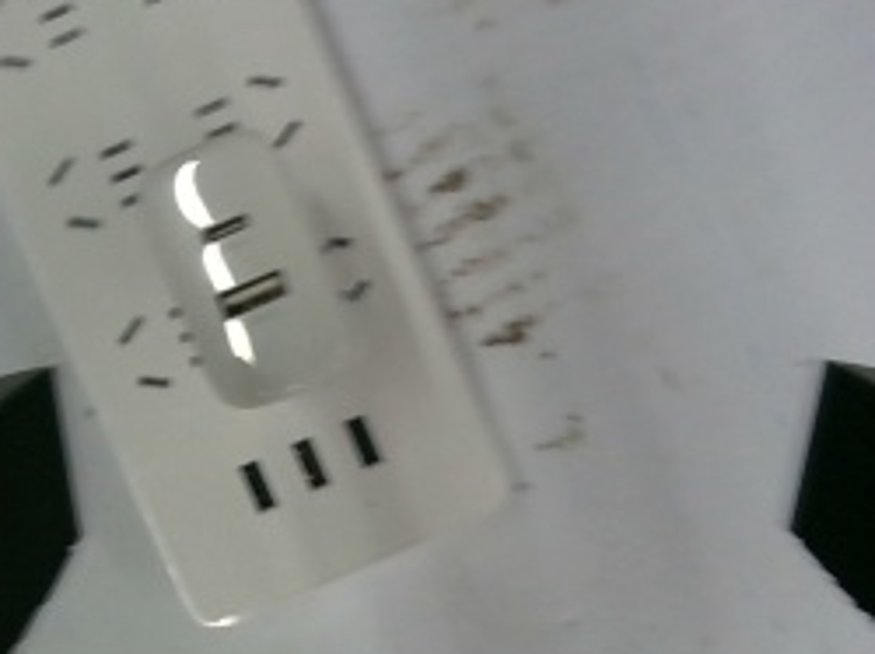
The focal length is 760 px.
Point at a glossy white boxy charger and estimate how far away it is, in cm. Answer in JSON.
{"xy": [257, 333], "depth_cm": 18.5}
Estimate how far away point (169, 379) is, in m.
0.186
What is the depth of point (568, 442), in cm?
21.7
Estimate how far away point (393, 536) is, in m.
0.188
